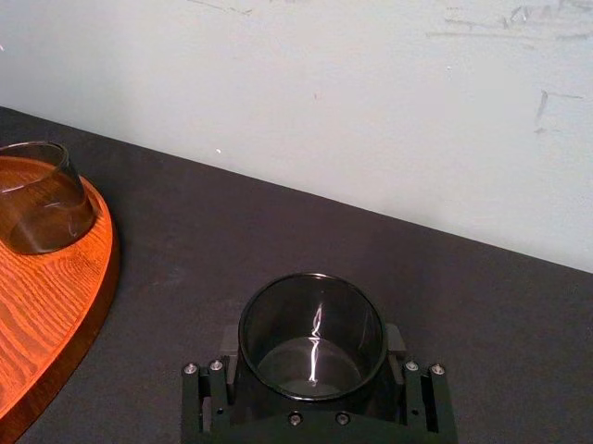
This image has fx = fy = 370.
- range to pixel (x=196, y=99): 0.347 meters.
- pixel (x=365, y=266) depth estimate: 0.282 meters.
- camera-to-pixel (x=97, y=193) distance: 0.324 meters.
- estimated depth of pixel (x=111, y=45): 0.352 meters.
- distance from camera to pixel (x=82, y=215): 0.290 meters.
- further back: pixel (x=571, y=354) or pixel (x=349, y=99): Pixel (x=349, y=99).
